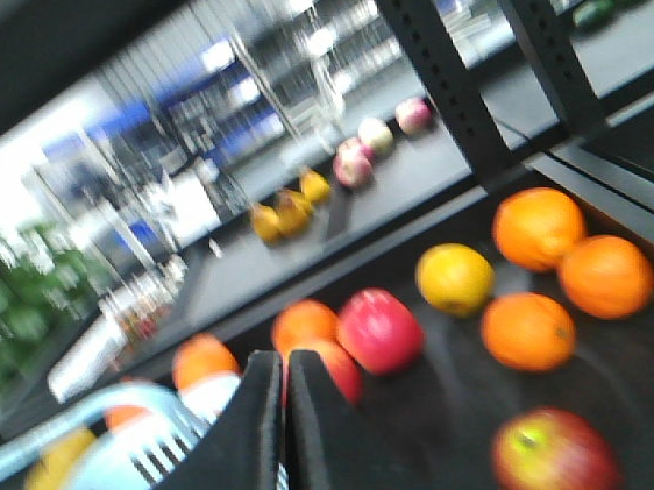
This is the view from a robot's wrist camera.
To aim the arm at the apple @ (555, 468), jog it 169 mm right and 191 mm down.
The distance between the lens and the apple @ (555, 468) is 374 mm.
